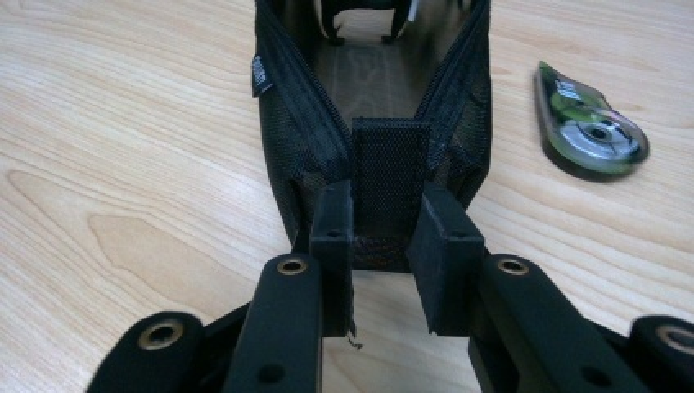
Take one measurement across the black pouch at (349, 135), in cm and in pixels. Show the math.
True span: about 7.1 cm
Edge pixels: (262, 135), (490, 135)
Apparent span = 490 - 262 = 228 px
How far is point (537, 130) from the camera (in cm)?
21.2
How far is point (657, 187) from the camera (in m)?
0.185
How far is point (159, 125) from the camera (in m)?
0.207
